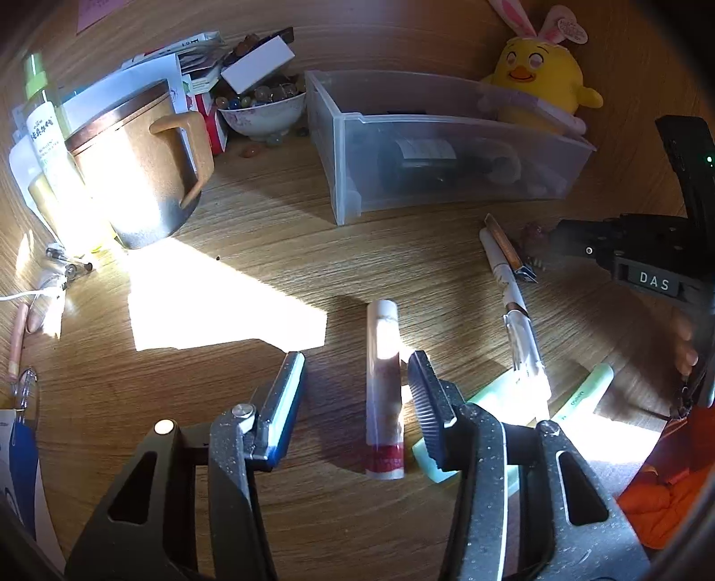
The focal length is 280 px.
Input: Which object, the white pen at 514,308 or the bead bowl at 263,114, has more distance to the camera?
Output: The bead bowl.
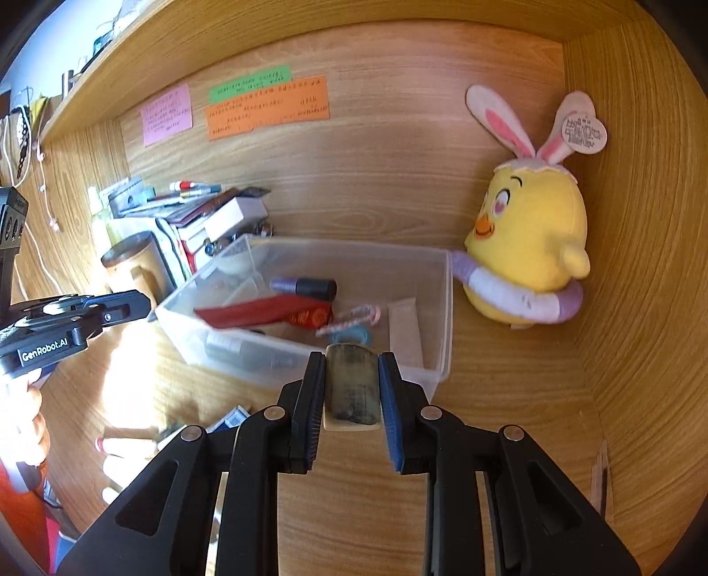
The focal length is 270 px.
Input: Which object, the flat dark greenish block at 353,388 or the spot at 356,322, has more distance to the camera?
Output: The spot at 356,322.
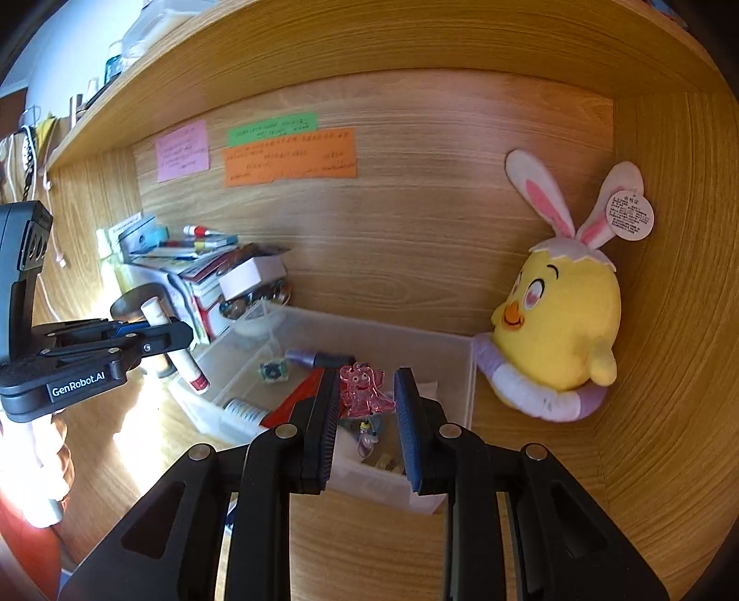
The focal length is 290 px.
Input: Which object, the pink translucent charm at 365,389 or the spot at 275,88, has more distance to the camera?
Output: The spot at 275,88.
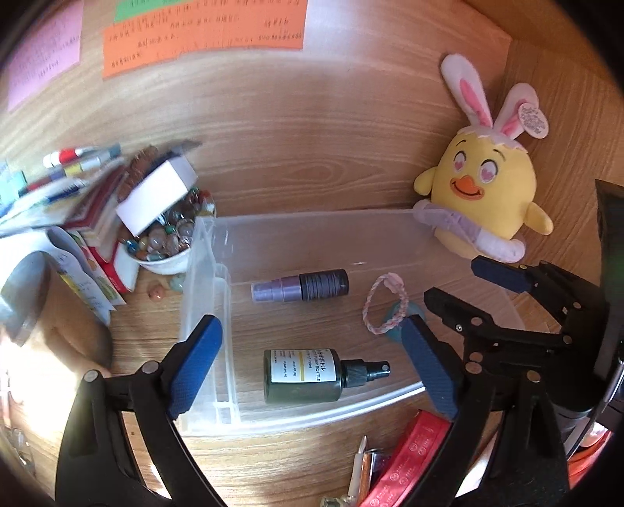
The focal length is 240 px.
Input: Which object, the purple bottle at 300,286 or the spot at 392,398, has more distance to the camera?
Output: The purple bottle at 300,286.
